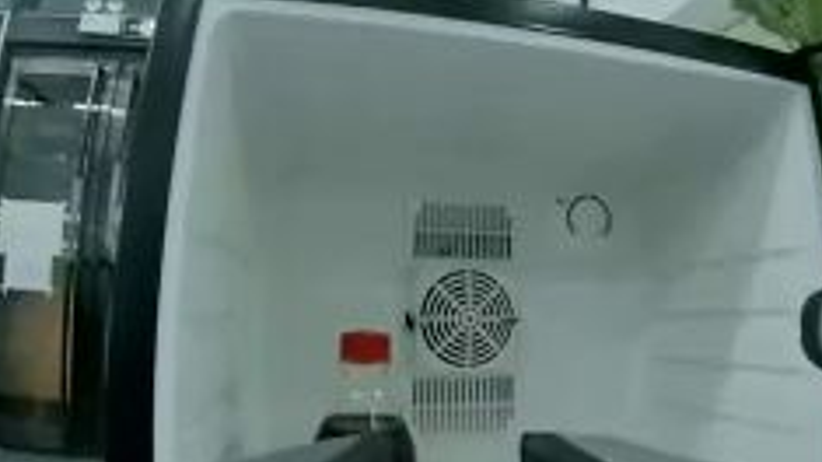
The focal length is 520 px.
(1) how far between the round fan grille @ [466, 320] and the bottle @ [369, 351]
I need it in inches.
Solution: 6.1 in
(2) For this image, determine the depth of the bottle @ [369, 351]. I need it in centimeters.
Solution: 29.1 cm
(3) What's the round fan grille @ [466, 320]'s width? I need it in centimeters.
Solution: 8.2 cm
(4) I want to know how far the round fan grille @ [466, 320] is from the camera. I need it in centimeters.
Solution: 43.4 cm
